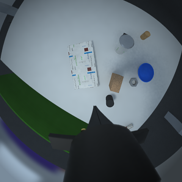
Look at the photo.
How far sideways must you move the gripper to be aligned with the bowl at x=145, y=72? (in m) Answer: right by 0.276 metres
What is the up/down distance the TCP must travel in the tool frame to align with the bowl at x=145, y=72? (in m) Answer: up by 0.087 metres
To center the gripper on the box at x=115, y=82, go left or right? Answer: right
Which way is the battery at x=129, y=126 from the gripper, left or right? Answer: right
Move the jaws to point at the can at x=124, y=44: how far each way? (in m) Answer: right by 0.103 metres, up by 0.167 metres
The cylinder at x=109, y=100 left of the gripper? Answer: no
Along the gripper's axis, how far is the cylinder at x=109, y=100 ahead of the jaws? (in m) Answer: 0.175 metres
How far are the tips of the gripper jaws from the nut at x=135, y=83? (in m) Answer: 0.302 metres
